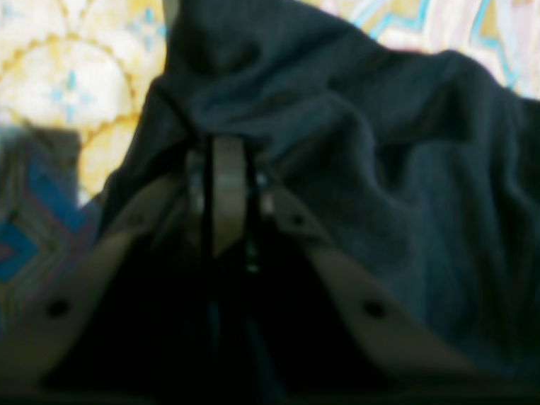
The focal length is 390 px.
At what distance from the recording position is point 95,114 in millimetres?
84

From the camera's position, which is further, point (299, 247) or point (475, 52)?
point (475, 52)

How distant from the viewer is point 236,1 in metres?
0.090

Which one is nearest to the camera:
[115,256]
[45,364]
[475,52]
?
[45,364]

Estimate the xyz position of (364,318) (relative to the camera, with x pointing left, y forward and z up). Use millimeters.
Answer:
(-15, 65, -18)

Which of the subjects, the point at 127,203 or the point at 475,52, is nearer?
the point at 127,203

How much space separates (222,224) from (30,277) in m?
0.047

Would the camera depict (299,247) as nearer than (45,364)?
No

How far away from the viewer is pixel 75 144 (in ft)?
0.275

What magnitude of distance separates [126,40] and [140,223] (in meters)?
0.042

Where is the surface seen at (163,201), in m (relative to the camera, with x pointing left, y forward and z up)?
(0.025, 0.087, 0.000)

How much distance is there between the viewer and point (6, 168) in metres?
0.078

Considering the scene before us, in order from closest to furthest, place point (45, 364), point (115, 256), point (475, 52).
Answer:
point (45, 364) → point (115, 256) → point (475, 52)

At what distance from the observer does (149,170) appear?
0.089 m

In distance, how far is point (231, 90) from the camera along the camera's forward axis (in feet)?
0.305

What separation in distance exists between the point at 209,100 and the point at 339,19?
0.045 meters

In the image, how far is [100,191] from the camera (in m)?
0.089

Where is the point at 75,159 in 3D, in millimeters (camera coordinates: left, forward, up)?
(45, 84, 10)

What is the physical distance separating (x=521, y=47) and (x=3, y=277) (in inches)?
6.90

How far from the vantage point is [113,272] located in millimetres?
69

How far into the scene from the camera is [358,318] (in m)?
0.065

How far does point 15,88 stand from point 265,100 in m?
0.059
